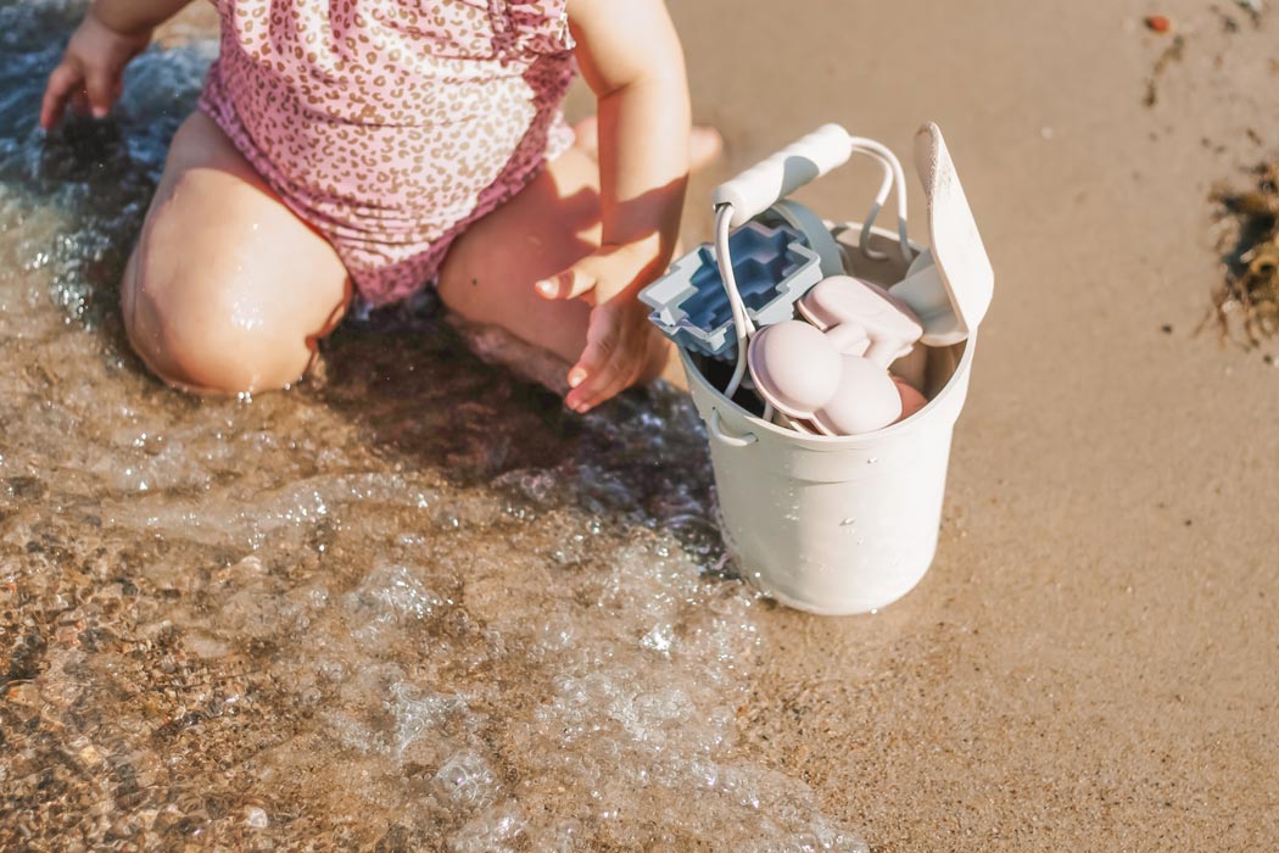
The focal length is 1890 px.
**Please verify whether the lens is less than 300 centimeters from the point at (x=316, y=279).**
yes

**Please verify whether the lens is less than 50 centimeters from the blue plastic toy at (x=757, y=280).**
no

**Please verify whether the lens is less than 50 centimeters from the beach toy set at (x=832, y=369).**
no

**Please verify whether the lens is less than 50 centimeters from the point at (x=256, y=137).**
no

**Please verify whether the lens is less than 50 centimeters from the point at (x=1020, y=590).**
no

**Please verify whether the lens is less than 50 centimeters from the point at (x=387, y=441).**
no

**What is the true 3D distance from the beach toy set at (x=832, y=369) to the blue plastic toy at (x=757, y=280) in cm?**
9.5 centimeters

